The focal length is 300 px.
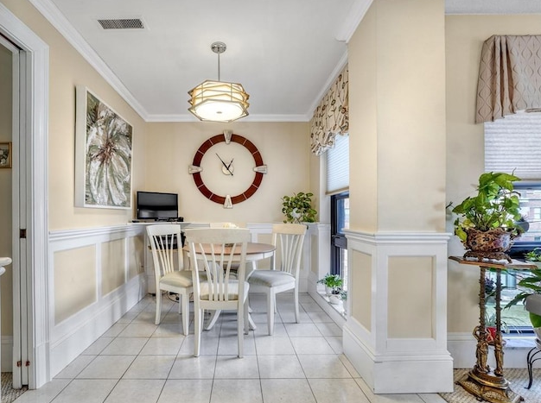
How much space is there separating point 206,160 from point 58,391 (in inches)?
124

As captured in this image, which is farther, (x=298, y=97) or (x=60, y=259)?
(x=298, y=97)

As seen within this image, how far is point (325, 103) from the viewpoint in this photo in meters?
3.44

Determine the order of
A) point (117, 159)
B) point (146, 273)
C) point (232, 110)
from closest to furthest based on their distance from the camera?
1. point (232, 110)
2. point (117, 159)
3. point (146, 273)

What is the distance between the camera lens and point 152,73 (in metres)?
3.14

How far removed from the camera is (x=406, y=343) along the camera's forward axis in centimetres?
194

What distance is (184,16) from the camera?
2.24 meters

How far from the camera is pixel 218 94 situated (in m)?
2.45

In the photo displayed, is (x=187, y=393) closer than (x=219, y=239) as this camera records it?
Yes

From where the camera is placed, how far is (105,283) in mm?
2951

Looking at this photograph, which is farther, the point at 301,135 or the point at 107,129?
the point at 301,135

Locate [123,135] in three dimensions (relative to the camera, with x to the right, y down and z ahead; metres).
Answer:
(-1.69, -0.75, 3.48)

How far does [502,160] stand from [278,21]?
1955 mm

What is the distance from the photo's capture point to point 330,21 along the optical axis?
2.29 meters

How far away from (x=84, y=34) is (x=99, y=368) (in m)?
2.59

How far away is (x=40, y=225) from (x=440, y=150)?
105 inches

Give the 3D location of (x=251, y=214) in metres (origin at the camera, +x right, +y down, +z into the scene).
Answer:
(-0.27, 0.19, 4.46)

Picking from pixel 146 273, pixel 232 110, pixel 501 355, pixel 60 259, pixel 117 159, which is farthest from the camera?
pixel 146 273

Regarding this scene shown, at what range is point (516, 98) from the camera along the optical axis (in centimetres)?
202

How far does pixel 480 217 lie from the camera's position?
189cm

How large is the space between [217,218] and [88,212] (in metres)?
1.96

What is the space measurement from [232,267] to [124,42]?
7.56 ft

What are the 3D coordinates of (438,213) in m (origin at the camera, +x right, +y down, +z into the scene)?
(1.08, 0.08, 1.97)
